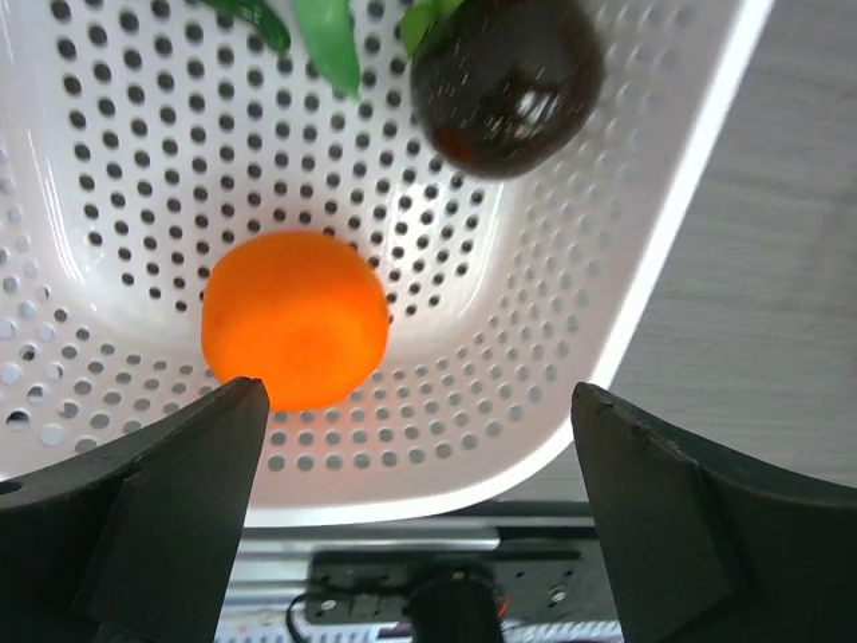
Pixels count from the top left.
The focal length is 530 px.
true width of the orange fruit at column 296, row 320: 0.069 m
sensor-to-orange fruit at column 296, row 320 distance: 0.188 m
